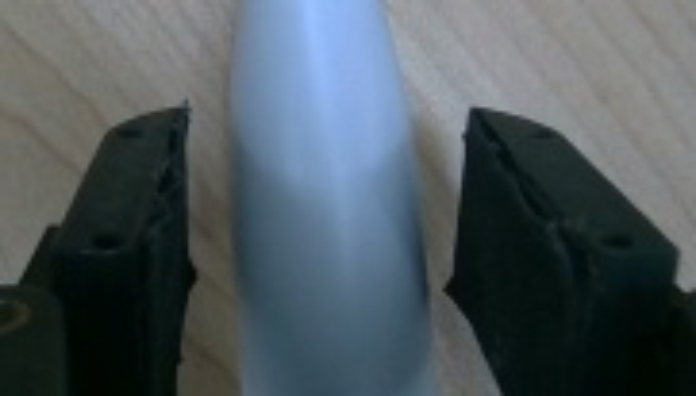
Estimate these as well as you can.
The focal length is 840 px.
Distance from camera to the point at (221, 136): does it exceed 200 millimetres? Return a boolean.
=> false
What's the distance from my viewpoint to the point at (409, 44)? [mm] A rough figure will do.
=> The point at (409, 44) sits 122 millimetres from the camera.
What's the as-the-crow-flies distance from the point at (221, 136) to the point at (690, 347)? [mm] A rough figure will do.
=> As the crow flies, the point at (221, 136) to the point at (690, 347) is 71 millimetres.
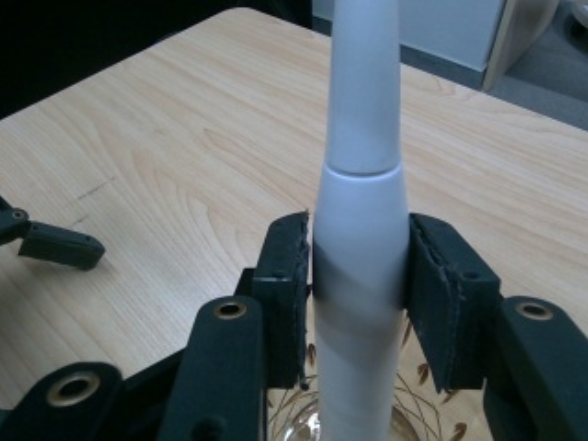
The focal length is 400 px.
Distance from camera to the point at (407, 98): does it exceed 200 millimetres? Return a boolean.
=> true
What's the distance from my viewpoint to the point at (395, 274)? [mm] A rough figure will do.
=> The point at (395, 274) sits 89 millimetres from the camera.
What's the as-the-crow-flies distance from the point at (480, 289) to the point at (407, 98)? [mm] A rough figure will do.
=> As the crow flies, the point at (480, 289) to the point at (407, 98) is 303 millimetres.
